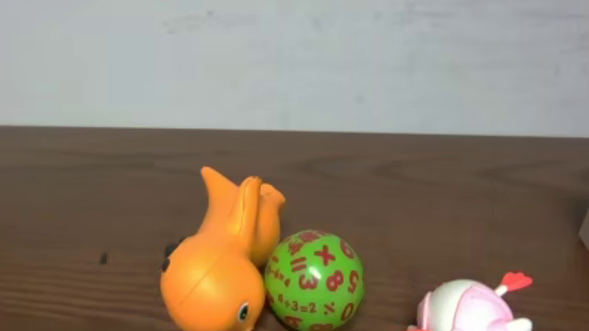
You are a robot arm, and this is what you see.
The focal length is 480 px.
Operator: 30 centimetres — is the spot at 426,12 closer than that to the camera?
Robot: No
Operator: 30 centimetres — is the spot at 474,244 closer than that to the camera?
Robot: No
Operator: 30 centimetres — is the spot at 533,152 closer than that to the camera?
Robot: No
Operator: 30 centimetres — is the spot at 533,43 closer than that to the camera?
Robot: No
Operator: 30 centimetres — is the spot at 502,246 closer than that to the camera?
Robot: No
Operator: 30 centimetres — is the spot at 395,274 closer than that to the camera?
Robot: No
